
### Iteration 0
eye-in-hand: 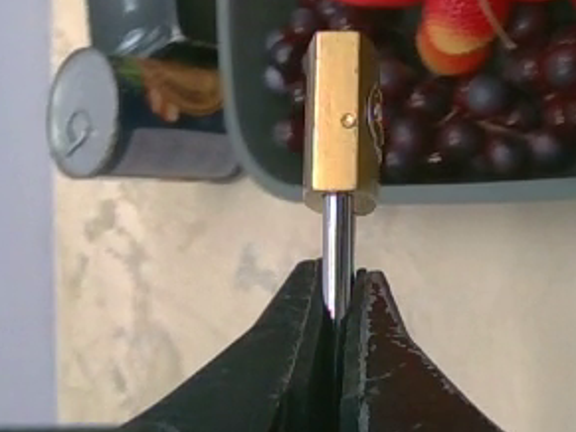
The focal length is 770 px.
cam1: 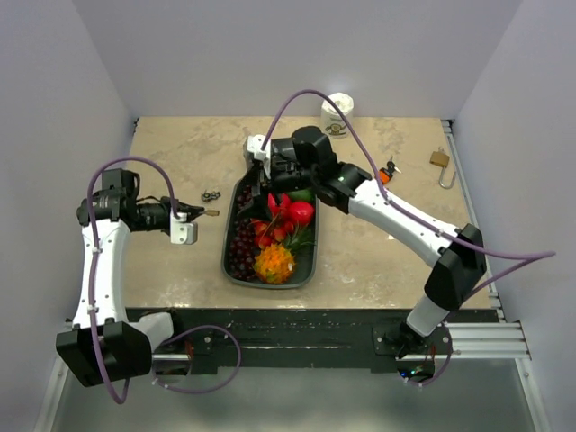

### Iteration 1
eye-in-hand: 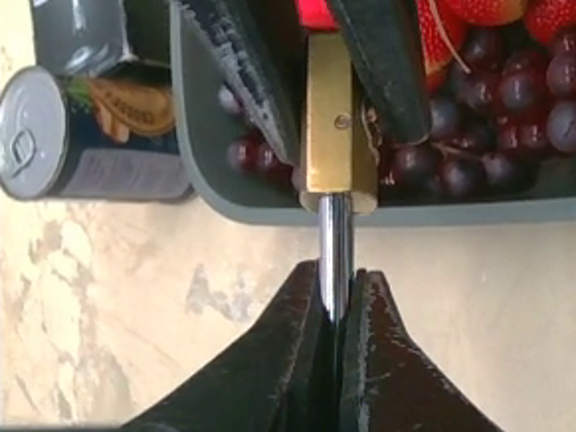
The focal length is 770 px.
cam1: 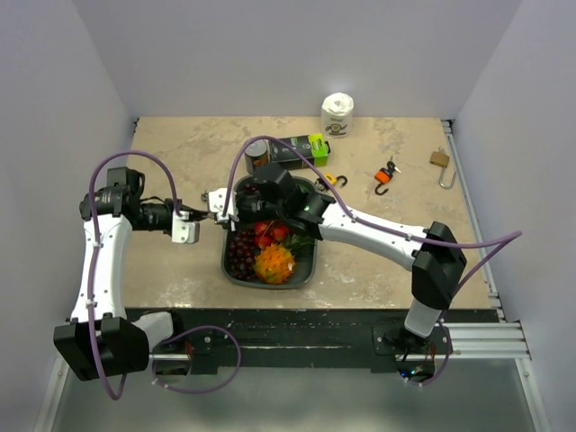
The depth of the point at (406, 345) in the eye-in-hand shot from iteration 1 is 10.3 centimetres.
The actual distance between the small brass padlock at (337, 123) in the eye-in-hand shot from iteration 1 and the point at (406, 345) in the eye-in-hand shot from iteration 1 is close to 3.7 centimetres.
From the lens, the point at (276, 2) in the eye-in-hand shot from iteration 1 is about 12.5 centimetres away.
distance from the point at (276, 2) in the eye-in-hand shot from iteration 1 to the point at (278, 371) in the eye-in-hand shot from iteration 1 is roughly 6.1 centimetres
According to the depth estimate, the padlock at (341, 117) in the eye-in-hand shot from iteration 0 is 12.1 centimetres from the camera.
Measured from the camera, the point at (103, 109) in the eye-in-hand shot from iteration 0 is 43.3 centimetres away.
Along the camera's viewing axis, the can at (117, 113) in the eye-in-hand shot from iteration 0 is 42.3 centimetres out.
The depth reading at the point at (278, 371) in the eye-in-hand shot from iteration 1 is 9.4 centimetres.
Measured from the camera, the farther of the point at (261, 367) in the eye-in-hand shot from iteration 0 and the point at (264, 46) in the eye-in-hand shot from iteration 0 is the point at (264, 46) in the eye-in-hand shot from iteration 0.
